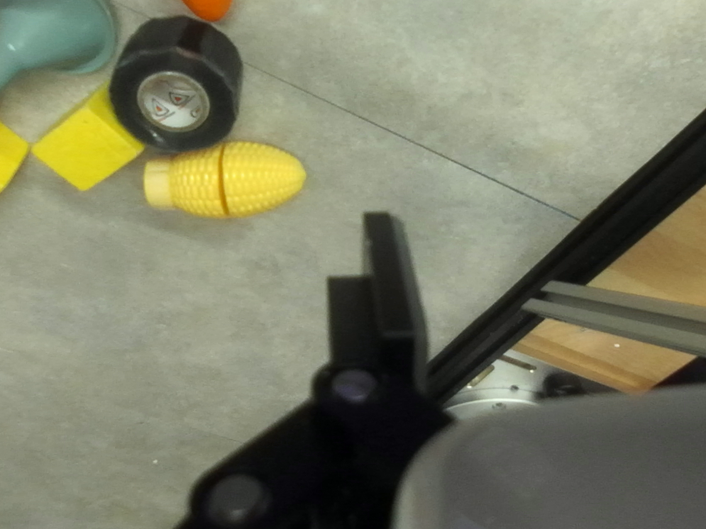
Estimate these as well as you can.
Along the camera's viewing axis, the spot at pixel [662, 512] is 0.071 metres out.
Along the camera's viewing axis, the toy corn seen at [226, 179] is 0.364 metres out.
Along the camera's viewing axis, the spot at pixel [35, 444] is 0.616 metres out.
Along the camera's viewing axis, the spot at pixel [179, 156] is 0.368 metres out.
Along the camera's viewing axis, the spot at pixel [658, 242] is 0.428 metres out.
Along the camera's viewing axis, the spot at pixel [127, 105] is 0.335 metres out.
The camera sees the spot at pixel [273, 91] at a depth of 0.365 metres.
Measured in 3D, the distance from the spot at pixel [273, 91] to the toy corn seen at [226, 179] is 0.048 metres.
